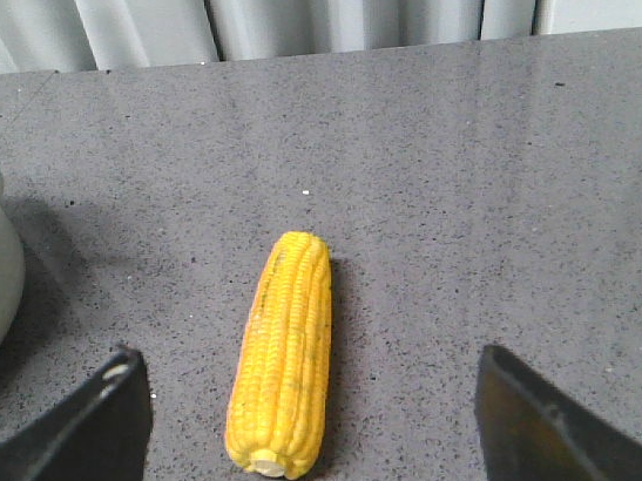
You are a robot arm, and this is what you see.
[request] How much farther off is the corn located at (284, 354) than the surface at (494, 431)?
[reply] Approximately 19.7 centimetres
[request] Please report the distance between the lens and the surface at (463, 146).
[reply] Approximately 49.7 centimetres
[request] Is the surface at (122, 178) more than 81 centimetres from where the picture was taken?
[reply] No
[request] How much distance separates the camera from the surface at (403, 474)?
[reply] Approximately 29.9 centimetres
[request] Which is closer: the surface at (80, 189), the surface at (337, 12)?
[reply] The surface at (80, 189)
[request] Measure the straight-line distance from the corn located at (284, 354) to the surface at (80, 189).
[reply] Approximately 31.0 centimetres
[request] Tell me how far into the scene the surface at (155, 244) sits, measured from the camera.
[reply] Approximately 45.0 centimetres
